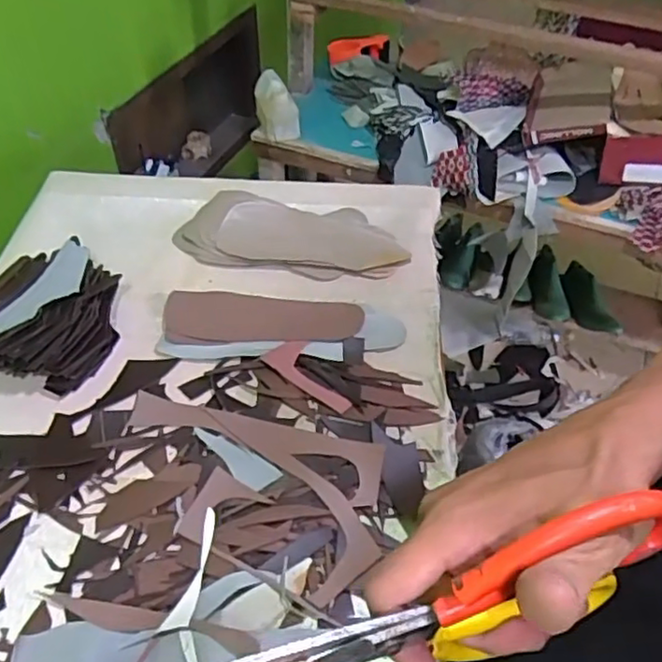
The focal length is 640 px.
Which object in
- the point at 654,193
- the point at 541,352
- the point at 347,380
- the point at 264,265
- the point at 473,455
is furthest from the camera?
the point at 541,352

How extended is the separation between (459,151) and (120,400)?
74.1cm

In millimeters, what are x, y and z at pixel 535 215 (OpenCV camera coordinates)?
(364, -207, 1140)

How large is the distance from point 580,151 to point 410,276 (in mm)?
548

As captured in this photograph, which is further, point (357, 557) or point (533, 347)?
point (533, 347)

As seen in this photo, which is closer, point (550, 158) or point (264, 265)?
point (264, 265)

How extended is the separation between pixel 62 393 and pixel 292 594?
0.346 meters

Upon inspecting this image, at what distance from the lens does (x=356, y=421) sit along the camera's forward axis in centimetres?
72.2

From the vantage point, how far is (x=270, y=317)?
0.813 meters

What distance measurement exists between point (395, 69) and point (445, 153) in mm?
341

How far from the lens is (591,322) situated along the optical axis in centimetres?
141.8

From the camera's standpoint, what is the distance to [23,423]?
0.709 m

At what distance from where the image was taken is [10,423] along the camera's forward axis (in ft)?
2.324

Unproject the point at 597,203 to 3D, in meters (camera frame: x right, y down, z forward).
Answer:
(0.470, -0.226, 1.131)

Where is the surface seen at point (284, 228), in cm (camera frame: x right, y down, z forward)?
(-6.5, -14.4, 89.3)

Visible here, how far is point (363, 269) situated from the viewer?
864 mm

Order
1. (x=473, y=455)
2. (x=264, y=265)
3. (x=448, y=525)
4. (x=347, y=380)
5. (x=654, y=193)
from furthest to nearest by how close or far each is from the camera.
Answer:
(x=473, y=455) → (x=654, y=193) → (x=264, y=265) → (x=347, y=380) → (x=448, y=525)

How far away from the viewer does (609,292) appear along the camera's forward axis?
1.539m

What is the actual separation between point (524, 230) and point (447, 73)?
0.413 m

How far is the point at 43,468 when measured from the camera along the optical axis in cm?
66.3

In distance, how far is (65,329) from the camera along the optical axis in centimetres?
69.2

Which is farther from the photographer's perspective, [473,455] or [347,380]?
[473,455]

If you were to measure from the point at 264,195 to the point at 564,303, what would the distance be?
79.7 cm
